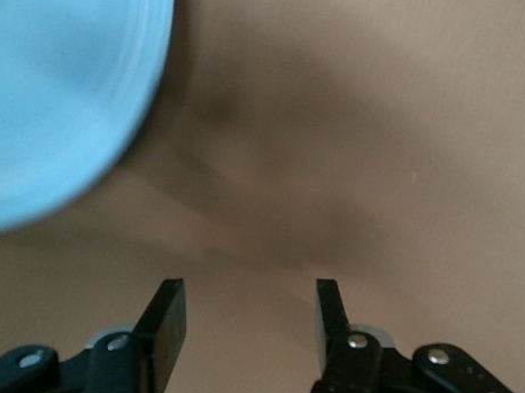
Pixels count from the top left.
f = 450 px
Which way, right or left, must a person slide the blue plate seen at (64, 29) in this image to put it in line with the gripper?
right
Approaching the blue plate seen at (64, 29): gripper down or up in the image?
up
